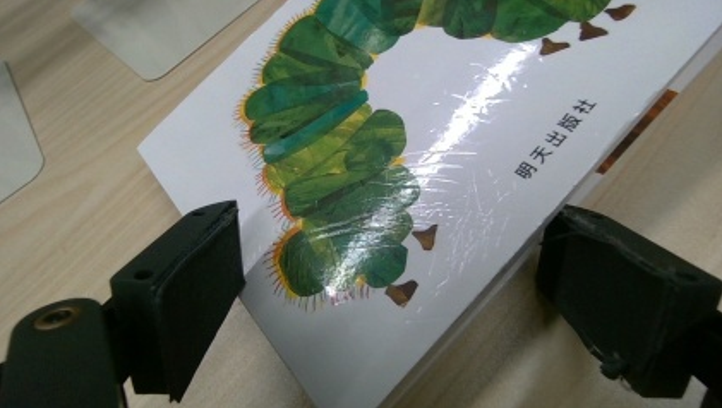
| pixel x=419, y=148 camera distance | 8.9 centimetres |
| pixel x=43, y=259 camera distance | 14.9 centimetres |
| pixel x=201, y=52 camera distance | 19.6 centimetres |
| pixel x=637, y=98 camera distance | 7.8 centimetres |
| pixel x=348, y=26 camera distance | 11.5 centimetres |
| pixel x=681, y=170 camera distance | 11.1 centimetres |
